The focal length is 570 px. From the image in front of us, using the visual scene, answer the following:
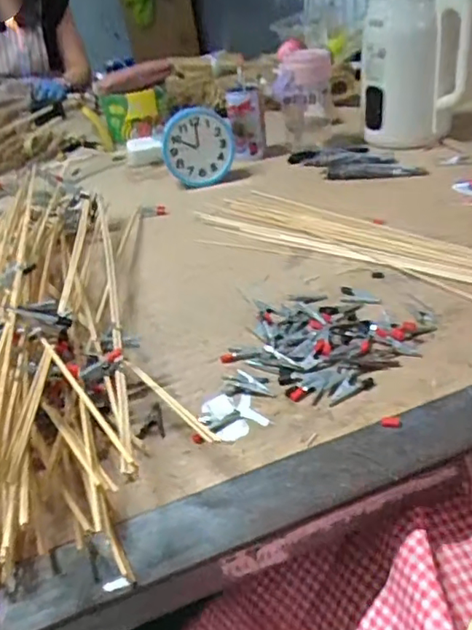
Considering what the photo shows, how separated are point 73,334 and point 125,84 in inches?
31.90

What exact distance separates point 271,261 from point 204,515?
36.9 cm

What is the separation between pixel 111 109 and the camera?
3.697 ft

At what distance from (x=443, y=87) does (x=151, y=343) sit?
0.694 m

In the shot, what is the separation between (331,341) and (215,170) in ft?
1.608

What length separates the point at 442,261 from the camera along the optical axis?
0.651m

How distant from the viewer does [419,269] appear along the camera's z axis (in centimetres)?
64.1

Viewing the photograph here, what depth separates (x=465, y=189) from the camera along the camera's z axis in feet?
2.687

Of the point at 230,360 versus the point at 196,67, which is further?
the point at 196,67

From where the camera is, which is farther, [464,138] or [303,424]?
[464,138]

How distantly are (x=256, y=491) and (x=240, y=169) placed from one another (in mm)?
681

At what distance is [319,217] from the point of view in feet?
2.547

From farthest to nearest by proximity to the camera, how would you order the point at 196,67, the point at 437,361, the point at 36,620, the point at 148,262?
the point at 196,67 > the point at 148,262 > the point at 437,361 > the point at 36,620

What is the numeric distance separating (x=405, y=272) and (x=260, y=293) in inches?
6.42

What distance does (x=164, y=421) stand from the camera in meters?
0.490

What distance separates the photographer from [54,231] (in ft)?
2.477

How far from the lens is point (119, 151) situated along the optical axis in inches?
43.88

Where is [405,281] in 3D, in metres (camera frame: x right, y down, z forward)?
(0.184, -0.036, 0.623)

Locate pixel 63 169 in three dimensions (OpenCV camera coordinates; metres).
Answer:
(-0.323, -0.273, 1.068)

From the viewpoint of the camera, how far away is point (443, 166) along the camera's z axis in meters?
0.901

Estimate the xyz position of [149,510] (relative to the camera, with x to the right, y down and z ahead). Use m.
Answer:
(-0.063, 0.143, 0.410)

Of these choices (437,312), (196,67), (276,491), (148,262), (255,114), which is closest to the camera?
(276,491)
